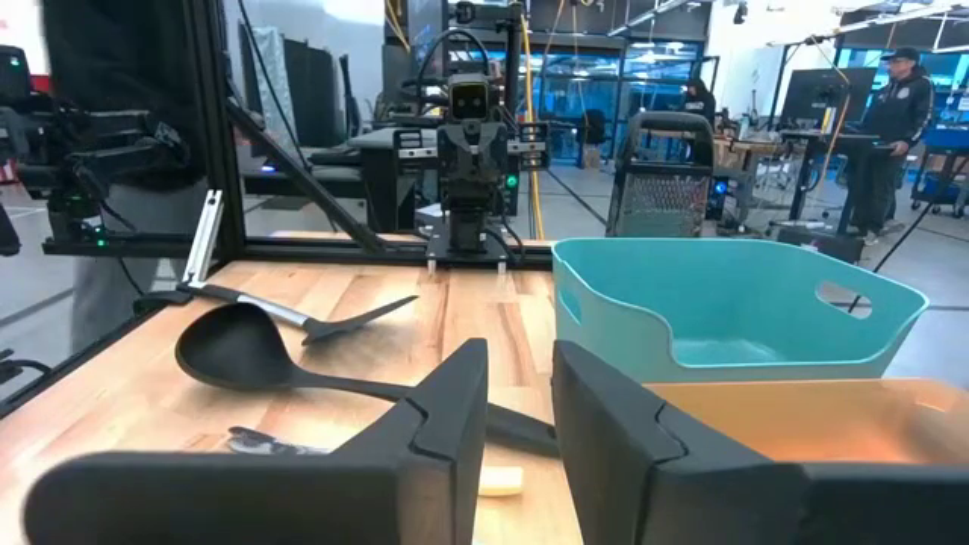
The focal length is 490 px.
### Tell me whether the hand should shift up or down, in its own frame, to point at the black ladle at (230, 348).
Down

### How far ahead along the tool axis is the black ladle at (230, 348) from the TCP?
275 mm

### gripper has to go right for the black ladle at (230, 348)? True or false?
False

